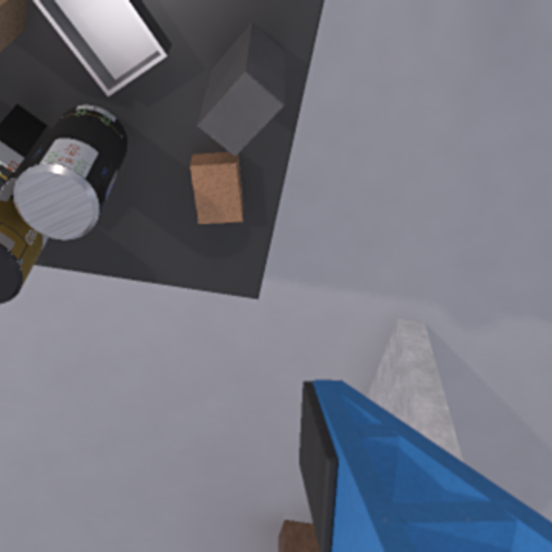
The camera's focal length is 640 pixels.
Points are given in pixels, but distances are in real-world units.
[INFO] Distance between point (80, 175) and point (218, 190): 5.8 inches
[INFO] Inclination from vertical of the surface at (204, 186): 90°
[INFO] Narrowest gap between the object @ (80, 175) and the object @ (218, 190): 2.3 inches
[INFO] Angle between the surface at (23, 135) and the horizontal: 90°
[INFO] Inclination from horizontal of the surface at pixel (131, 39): 0°
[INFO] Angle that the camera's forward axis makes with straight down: 37°
